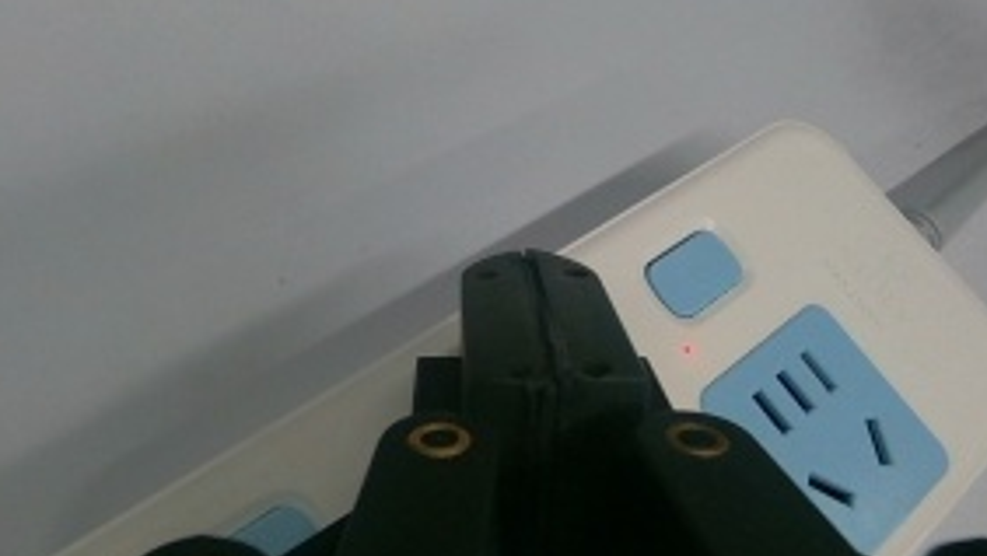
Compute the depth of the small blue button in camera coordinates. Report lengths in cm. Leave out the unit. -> 12.9
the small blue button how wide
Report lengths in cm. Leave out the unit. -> 1.2
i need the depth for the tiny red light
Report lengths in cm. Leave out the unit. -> 12.2
